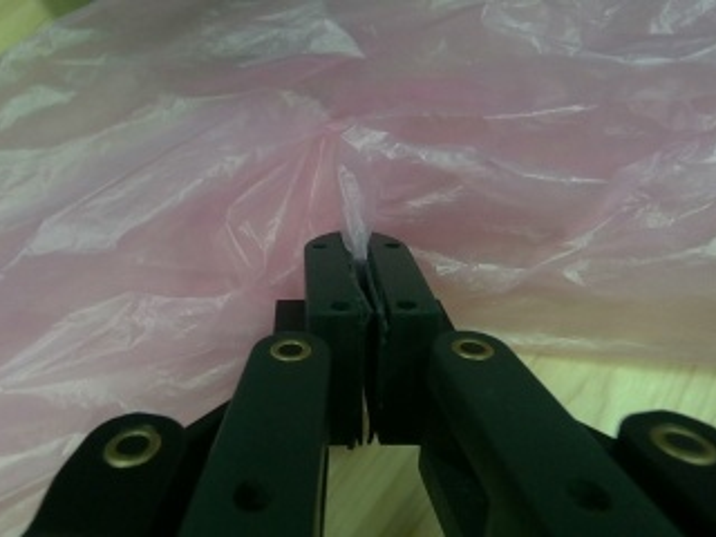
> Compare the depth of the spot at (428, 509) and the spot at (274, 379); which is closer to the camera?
The spot at (274, 379)
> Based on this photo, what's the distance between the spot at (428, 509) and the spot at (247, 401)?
52 mm
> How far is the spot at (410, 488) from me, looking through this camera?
99 mm
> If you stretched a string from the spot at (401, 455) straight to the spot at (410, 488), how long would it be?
17 mm
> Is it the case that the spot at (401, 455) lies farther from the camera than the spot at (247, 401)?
Yes
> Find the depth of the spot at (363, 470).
89 mm
